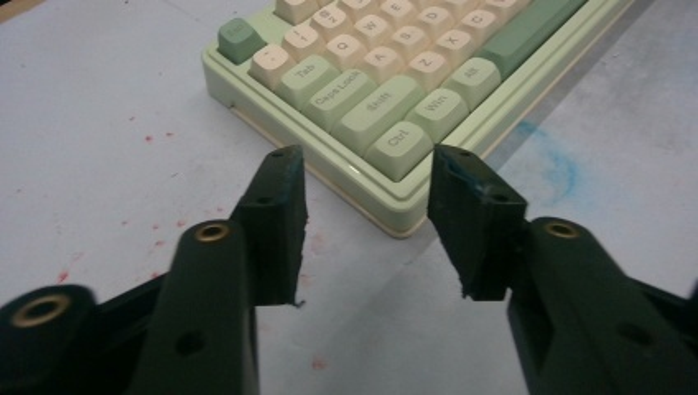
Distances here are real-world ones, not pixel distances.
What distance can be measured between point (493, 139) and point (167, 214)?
6.00 inches

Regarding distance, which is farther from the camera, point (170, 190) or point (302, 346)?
point (170, 190)

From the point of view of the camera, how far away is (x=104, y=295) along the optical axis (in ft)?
0.492

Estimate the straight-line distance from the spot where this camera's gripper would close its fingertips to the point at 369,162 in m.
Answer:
0.035

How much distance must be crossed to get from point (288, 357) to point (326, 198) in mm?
68

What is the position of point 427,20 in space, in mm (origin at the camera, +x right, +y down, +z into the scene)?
(37, -85, 170)

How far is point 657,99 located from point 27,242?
12.03 inches

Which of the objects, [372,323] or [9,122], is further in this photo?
[9,122]

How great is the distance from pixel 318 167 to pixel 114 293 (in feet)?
0.334

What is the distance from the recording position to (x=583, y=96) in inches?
6.77

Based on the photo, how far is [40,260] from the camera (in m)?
0.164

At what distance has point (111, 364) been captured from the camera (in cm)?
6.4

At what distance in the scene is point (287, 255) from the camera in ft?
0.275

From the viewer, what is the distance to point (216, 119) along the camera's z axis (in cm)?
20.0

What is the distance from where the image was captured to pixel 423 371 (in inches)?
4.72

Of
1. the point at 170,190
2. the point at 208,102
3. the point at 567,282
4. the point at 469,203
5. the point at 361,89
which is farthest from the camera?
the point at 208,102

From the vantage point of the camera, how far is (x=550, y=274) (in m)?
0.065

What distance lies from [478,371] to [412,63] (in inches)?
4.86

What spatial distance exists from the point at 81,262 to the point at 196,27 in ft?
0.582

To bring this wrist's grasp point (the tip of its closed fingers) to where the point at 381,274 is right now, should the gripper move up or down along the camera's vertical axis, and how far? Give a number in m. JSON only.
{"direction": "down", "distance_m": 0.034}

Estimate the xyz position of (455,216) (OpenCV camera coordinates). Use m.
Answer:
(0.027, 0.005, 0.092)

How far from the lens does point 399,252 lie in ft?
0.470

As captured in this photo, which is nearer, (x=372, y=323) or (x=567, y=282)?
(x=567, y=282)

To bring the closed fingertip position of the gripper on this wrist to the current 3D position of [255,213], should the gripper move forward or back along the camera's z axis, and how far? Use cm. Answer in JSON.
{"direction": "back", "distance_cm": 2.8}

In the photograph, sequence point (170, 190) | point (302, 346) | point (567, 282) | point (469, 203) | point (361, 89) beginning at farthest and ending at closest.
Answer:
point (170, 190) → point (361, 89) → point (302, 346) → point (469, 203) → point (567, 282)

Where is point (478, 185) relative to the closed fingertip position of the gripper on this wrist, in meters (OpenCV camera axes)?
(0.025, 0.002, -0.024)

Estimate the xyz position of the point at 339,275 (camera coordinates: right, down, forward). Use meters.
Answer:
(-0.004, 0.031, 0.142)
